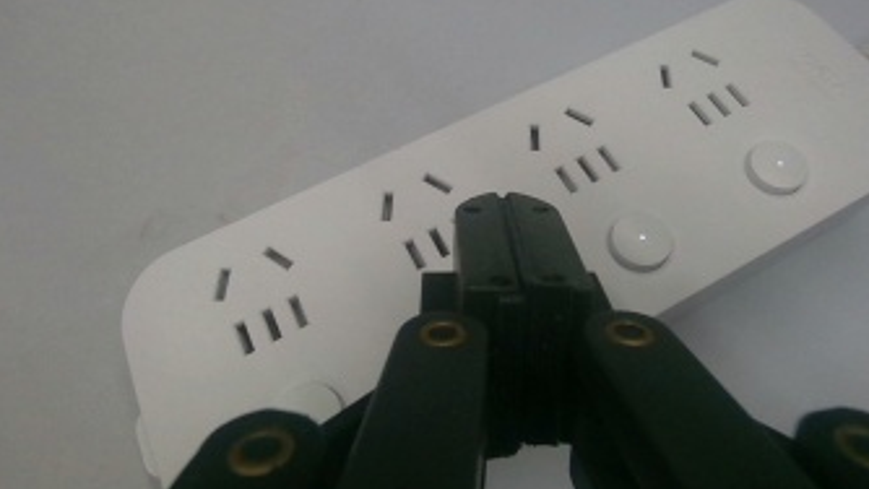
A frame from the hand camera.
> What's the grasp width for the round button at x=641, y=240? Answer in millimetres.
15 mm
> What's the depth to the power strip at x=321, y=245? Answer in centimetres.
13.4 cm
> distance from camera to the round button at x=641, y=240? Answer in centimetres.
13.2 cm
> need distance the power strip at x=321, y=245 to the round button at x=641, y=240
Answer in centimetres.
7.5 cm
